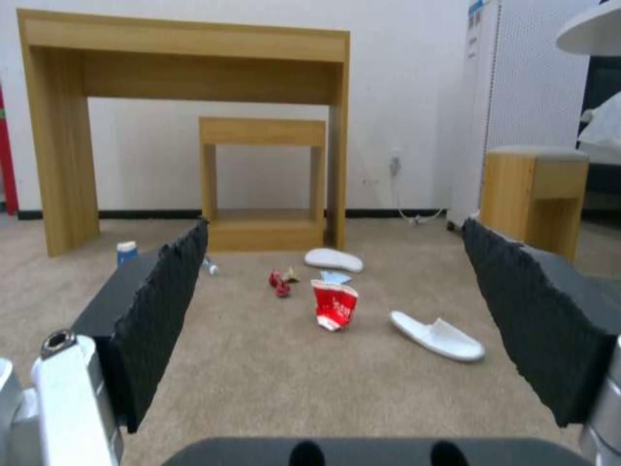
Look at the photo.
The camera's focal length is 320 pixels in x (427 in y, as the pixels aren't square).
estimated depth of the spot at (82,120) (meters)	1.63
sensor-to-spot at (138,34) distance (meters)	1.30
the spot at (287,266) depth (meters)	1.38
